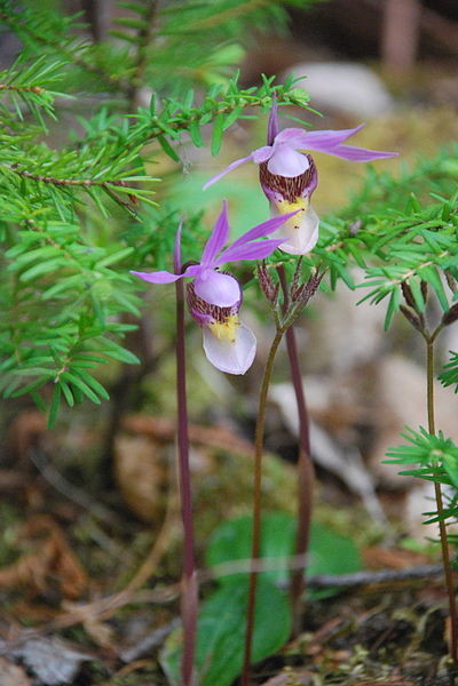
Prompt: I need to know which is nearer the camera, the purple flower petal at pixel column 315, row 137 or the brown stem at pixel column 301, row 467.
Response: purple flower petal

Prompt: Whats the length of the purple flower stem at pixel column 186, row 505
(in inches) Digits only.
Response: 4

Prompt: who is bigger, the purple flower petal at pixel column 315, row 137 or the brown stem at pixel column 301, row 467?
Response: brown stem

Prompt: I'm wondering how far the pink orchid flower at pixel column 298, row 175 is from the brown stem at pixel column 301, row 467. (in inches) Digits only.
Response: 3

